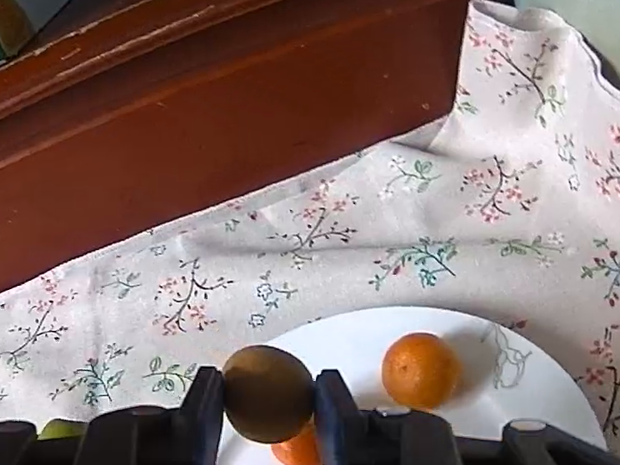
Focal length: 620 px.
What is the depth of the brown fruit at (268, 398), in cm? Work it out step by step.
True span ≈ 2.3 cm
Edges: (268, 345), (268, 443)
Span in the image = 443 − 345 = 98 px
Depth = focal length × true span / span in the image = 620 × 2.3 / 98 = 14.6 cm
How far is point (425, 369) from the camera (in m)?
0.249
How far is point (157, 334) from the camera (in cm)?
37.2
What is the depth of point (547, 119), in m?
0.339
